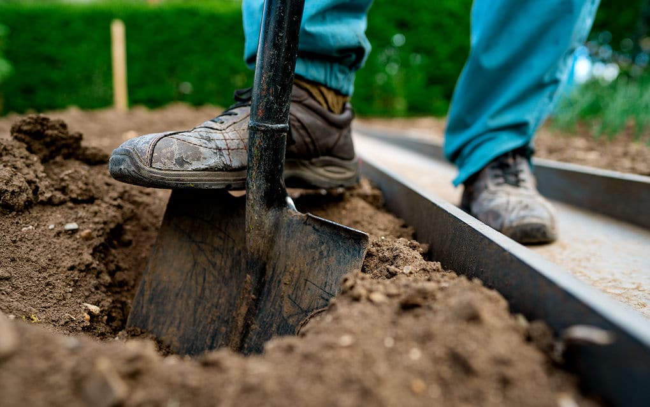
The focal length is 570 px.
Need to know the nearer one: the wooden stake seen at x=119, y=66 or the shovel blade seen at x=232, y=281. The shovel blade.
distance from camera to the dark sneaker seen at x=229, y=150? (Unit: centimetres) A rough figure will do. 63 centimetres.
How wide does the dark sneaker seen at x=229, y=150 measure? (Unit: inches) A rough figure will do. 4 inches.
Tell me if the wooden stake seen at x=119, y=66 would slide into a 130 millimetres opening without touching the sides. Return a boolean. True
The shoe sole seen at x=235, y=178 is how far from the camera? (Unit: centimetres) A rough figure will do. 63 centimetres.
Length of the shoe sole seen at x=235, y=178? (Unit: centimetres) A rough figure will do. 27 centimetres.
